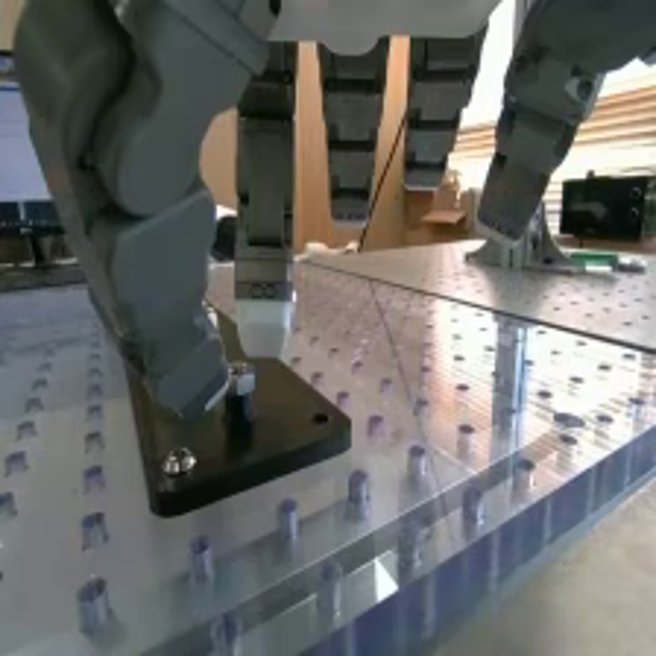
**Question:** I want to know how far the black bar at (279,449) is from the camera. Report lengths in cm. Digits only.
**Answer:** 13.1

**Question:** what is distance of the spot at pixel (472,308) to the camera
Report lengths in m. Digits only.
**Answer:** 0.311

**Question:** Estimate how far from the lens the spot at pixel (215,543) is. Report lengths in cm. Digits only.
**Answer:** 10.5

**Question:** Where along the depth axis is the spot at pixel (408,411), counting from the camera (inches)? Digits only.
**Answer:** 6.6

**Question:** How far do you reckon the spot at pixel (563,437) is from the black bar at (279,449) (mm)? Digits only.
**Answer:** 102

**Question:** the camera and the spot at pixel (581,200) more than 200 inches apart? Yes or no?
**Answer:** no

